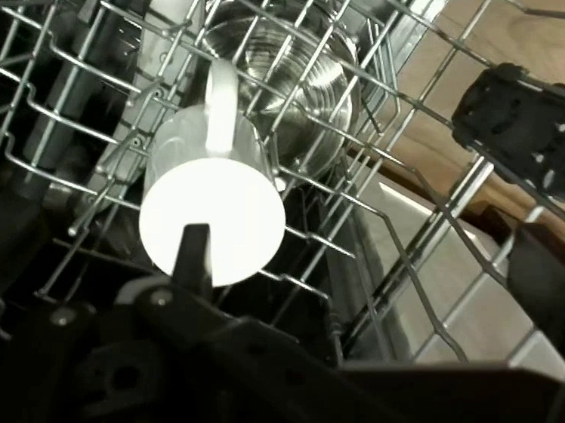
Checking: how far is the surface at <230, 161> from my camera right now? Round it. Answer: 29cm
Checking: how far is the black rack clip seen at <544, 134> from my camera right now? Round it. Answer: 29cm
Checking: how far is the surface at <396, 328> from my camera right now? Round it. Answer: 40cm
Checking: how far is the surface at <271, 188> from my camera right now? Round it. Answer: 30cm
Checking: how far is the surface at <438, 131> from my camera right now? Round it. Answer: 102cm
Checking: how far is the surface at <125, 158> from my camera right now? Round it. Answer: 41cm
